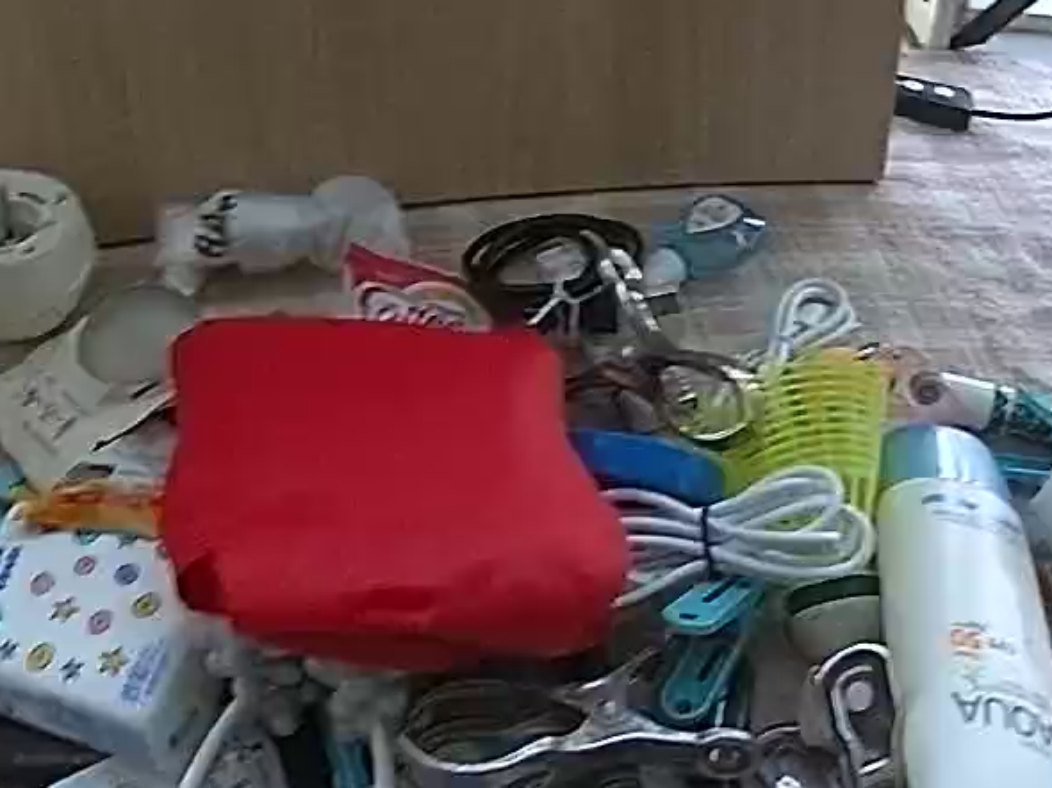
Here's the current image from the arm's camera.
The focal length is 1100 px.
**Question:** If a laser pointer held at the lotion bottle seen at (976, 685) put its dot on the red pouch seen at (382, 491), in which direction across the image was it shining, left or right?
**Answer:** left

**Question:** Starting above the lotion bottle seen at (976, 685), does the gripper need to move right in the image to reach the red pouch seen at (382, 491)?
**Answer:** no

